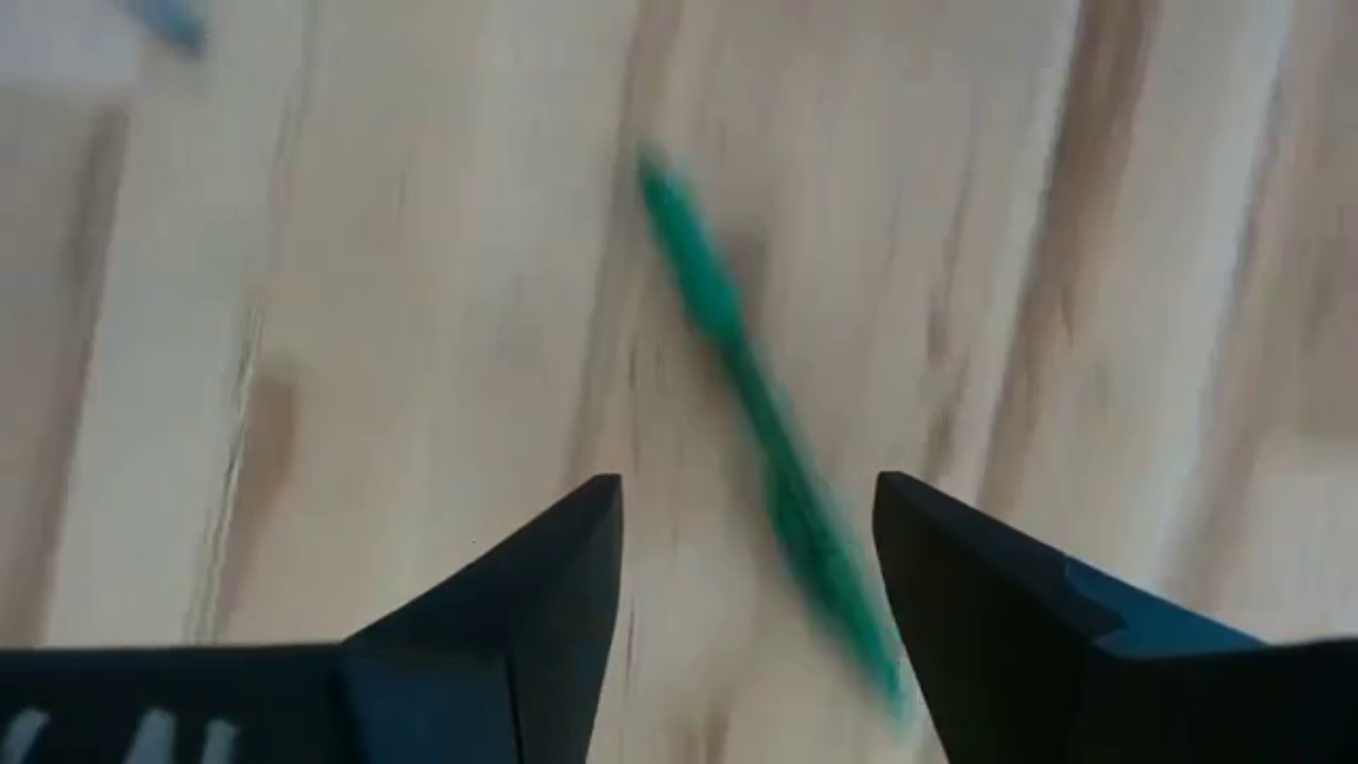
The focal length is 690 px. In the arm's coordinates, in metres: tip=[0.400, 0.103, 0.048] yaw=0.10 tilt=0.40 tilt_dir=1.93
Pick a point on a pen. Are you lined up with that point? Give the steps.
Pen: at (801, 512)
Going straight down, the gripper lands at: (761, 469)
Offset right in the picture ≈ 0.009 m
Offset up in the picture ≈ -0.010 m
Picture right, in the arm's axes = (cos(yaw), sin(yaw)) = (cos(0.10), sin(0.10)) = (0.995, 0.100)
Picture up, in the arm's axes = (-sin(yaw), cos(yaw)) = (-0.100, 0.995)
Move = offset right * picture right + offset up * picture up = 0.009 * (0.995, 0.100) + (-0.010) * (-0.100, 0.995) = (0.010, -0.009) m
Target = tip + move = (0.400, 0.103) + (0.010, -0.009) = (0.410, 0.094) m
Distance to move = sqrt(0.010^2 + (-0.009)^2) = 0.013 m
Lined up (within 0.02 m)? 0.013 < 0.02, so yes
